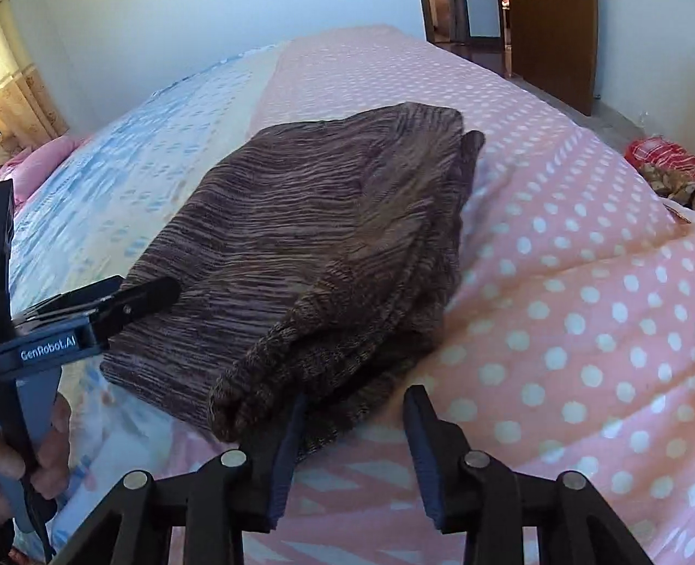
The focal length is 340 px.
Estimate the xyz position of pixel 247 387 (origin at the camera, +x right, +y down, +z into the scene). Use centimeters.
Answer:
(-3.5, 3.6, 10.9)

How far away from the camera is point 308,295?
125 mm

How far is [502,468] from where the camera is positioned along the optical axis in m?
0.067

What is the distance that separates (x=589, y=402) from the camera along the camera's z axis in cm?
11.1

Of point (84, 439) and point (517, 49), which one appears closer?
point (84, 439)

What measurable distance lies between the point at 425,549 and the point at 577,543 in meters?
0.072

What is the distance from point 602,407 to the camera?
108 millimetres

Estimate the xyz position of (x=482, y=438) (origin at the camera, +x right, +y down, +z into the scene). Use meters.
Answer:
(0.054, 0.061, 0.115)

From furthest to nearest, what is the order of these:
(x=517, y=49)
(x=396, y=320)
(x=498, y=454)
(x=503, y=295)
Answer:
(x=517, y=49)
(x=503, y=295)
(x=396, y=320)
(x=498, y=454)

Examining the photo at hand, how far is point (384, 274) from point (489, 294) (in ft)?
0.214

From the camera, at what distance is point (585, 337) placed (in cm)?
12.9

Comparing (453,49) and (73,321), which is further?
(453,49)

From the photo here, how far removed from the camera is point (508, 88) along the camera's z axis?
1.263 feet

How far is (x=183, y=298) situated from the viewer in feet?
0.612

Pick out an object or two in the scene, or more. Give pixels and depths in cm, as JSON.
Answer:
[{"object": "dotted bedspread", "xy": [592, 286], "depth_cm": 14.3}]

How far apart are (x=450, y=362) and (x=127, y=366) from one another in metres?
0.183

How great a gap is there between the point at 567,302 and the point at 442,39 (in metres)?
4.175

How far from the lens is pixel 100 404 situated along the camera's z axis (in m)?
0.183
